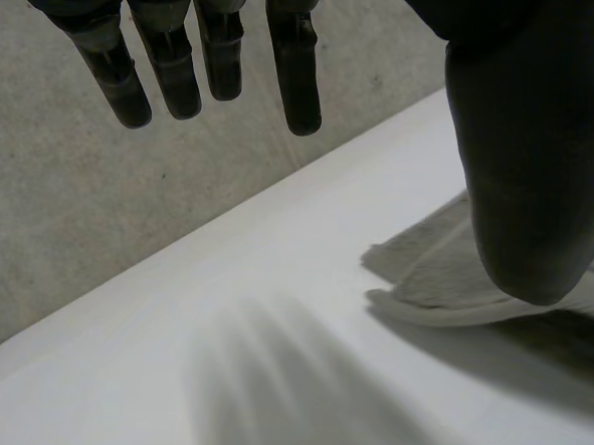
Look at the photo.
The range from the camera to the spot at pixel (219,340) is 31 cm.
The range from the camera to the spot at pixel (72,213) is 58 cm.
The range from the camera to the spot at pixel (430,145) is 50 cm.
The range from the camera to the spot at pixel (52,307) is 59 cm.
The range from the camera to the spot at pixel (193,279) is 45 cm.
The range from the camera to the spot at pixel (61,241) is 58 cm.
